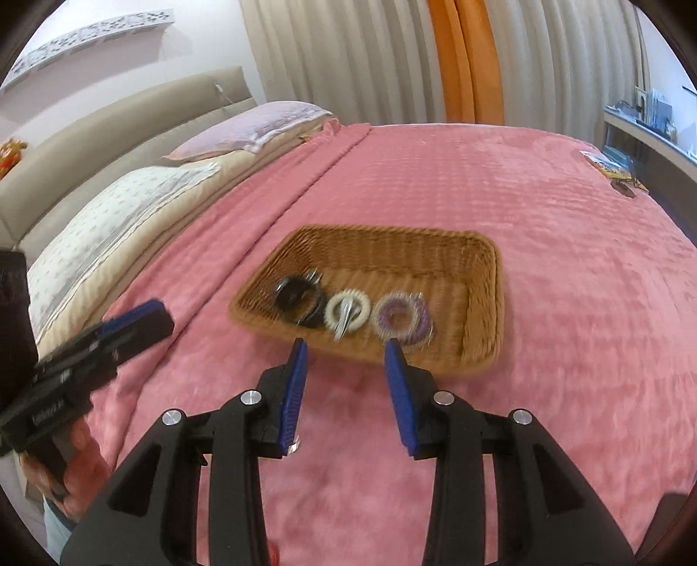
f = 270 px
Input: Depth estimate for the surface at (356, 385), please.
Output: 25.4 cm.
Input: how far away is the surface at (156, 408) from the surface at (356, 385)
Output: 26.9 cm.
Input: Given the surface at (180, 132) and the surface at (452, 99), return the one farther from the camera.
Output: The surface at (452, 99).
